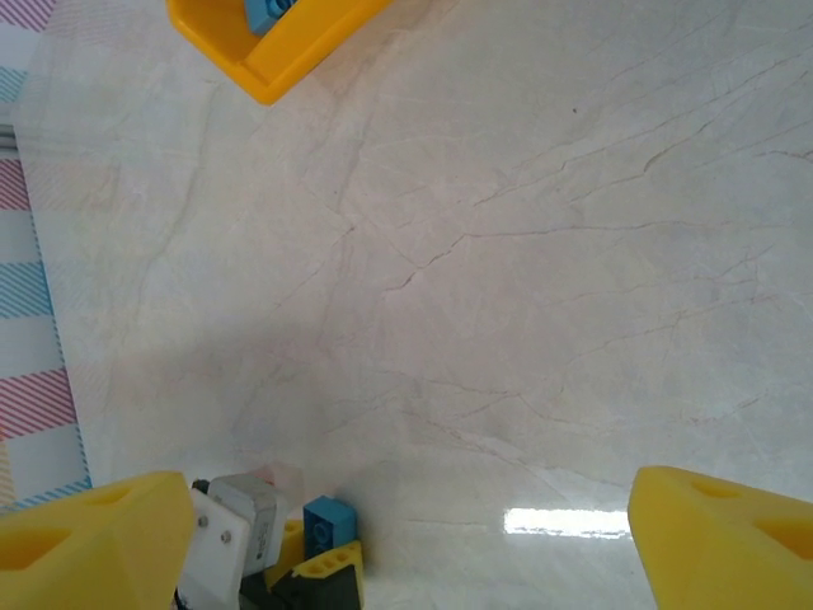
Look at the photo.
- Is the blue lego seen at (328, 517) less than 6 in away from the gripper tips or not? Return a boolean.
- False
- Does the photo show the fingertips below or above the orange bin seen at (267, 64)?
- In the photo, the fingertips are below the orange bin seen at (267, 64).
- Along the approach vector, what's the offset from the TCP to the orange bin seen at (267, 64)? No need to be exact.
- Something like 25 cm.
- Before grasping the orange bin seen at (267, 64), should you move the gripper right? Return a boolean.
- False
